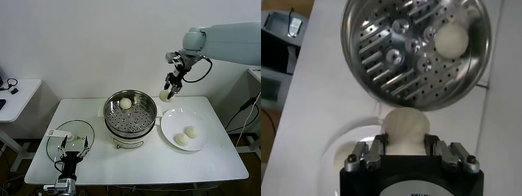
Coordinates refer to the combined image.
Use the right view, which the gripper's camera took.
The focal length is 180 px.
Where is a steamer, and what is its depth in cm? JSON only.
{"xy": [385, 26], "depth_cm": 41.0}
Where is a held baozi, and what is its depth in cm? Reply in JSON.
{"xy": [405, 128], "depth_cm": 23.1}
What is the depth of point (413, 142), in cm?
22.7
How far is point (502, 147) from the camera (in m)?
0.481
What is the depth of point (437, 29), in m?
0.423
